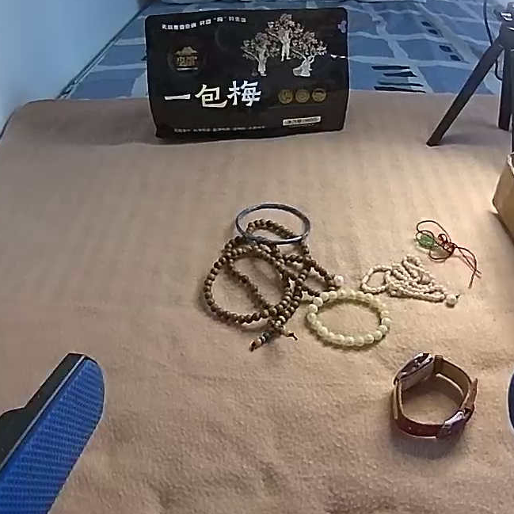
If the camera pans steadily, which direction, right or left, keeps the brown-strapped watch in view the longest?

Right.

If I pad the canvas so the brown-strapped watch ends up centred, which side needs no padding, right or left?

Left.

